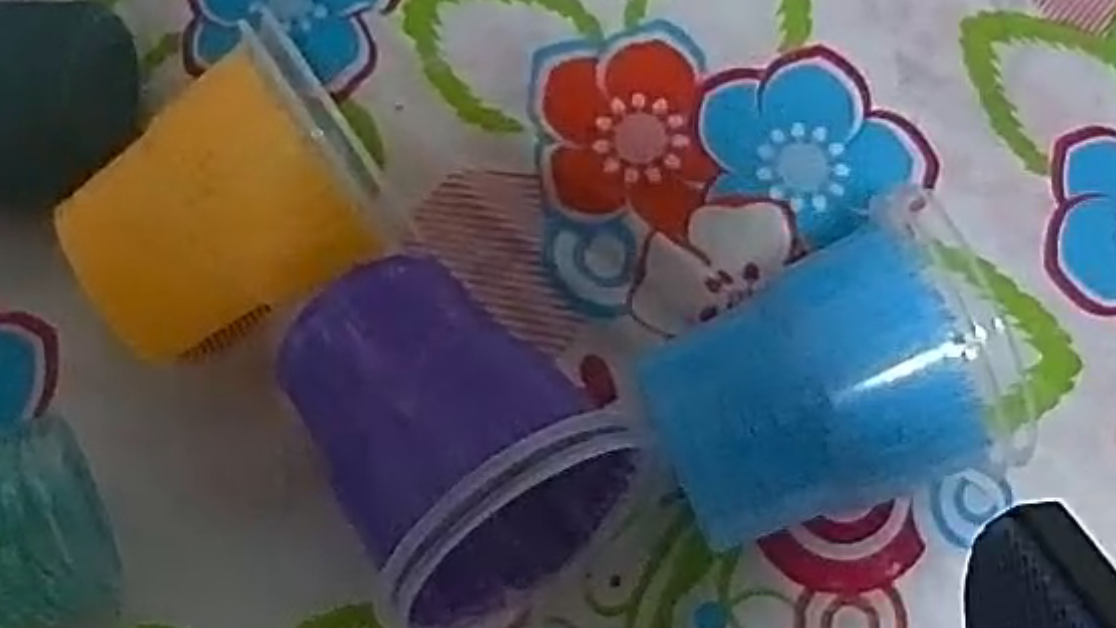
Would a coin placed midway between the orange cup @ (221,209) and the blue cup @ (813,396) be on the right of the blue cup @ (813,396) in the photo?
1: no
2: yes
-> 1
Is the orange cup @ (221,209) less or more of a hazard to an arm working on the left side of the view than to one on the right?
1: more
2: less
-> 1
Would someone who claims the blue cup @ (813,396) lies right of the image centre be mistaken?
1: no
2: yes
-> 1
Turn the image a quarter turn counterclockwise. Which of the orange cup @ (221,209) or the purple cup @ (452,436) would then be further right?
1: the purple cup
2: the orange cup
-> 1
